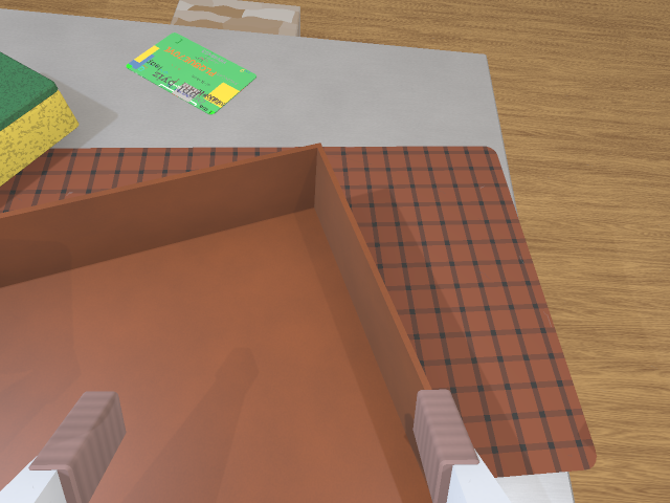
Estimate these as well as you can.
Does the card near (192,72) fall at a range of less than 10 cm from the camera? Return JSON.
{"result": false}
Next: the surface at (454,356) or the surface at (227,20), which is closer to the camera? Return JSON.
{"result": "surface at (454,356)"}
At what distance from the camera does the surface at (116,363) appear? Use cm. Return JSON.
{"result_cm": 21.9}
How far into the scene is the surface at (447,17), counting from the camera? Use cm. Return JSON.
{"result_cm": 179.4}
Tell me the distance from the camera to the surface at (632,484). Use cm. Return JSON.
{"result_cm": 97.5}
Looking at this photo, what's the depth of the surface at (586,271)? Use cm. Return JSON.
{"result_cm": 124.0}
Distance of the surface at (227,20) relative to the card near (192,72)? Use cm. Return JSON.
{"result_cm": 116.2}
